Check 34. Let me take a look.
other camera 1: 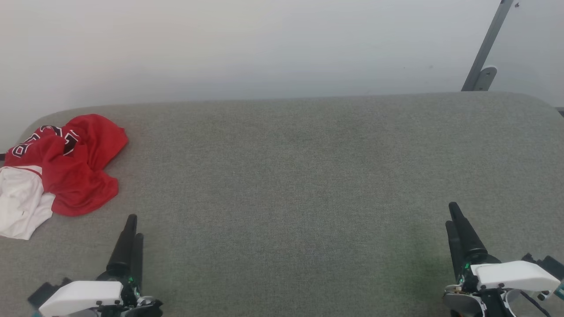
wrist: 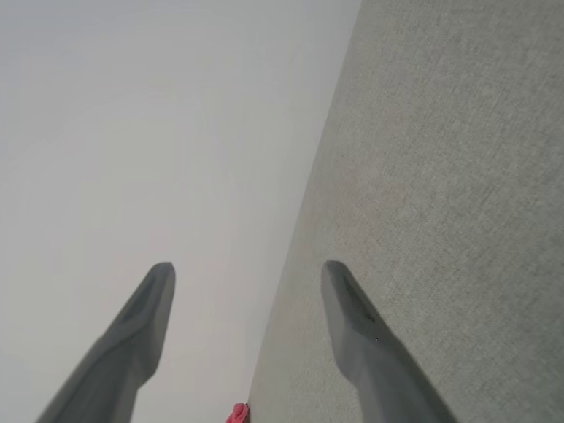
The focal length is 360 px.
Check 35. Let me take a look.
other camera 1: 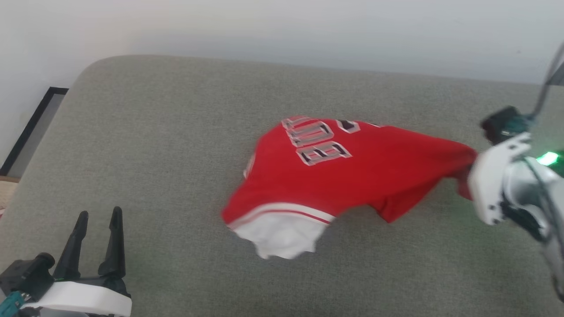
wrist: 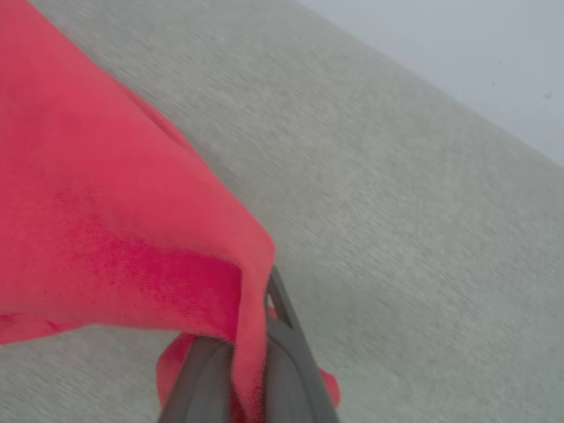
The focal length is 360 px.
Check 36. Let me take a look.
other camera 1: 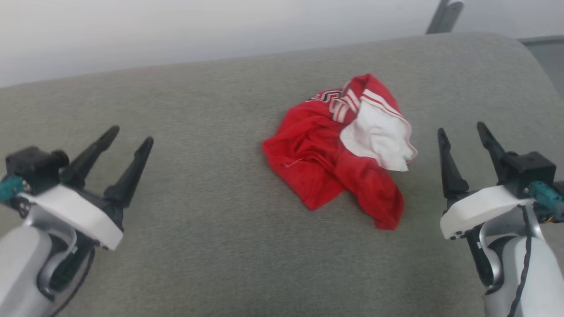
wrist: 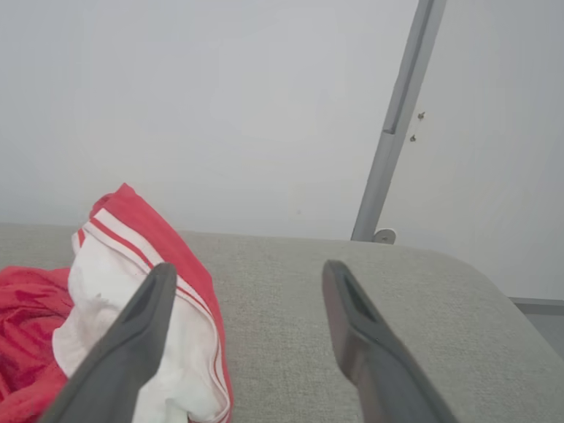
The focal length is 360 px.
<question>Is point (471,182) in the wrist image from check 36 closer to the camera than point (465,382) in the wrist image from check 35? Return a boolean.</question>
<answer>False</answer>
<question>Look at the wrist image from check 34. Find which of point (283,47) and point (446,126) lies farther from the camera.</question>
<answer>Point (283,47).</answer>
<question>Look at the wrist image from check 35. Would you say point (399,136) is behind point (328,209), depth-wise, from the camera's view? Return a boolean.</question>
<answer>True</answer>
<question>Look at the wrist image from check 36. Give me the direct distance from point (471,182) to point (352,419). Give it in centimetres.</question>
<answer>59.4 centimetres.</answer>
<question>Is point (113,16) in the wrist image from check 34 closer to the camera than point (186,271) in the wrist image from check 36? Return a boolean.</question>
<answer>False</answer>
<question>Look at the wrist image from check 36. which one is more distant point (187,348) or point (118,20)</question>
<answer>Point (118,20).</answer>
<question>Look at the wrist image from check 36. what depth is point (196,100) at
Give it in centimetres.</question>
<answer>51.1 centimetres.</answer>
